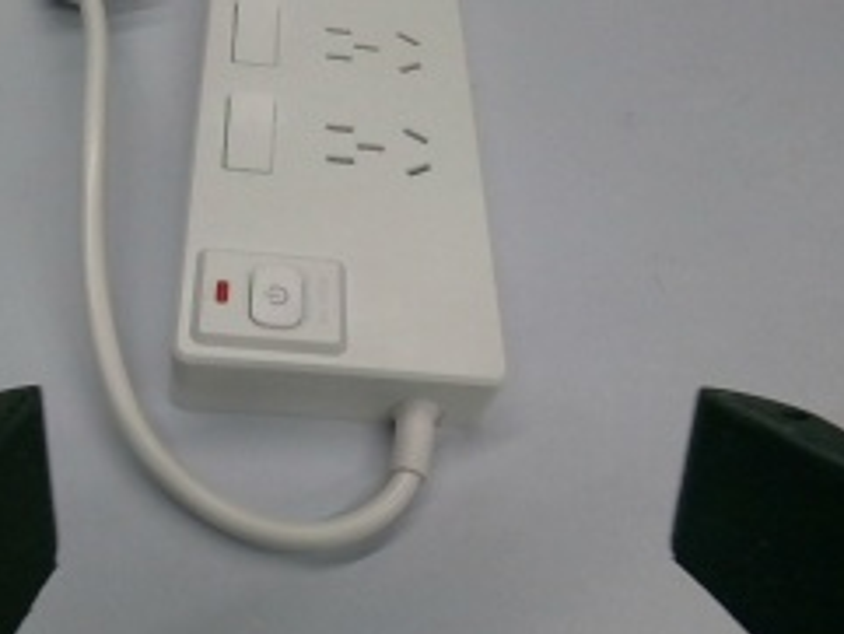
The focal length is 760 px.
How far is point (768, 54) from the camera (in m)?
0.317
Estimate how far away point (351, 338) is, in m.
0.193
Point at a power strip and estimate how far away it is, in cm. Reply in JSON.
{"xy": [337, 324], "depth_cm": 19.2}
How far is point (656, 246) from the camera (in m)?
0.256
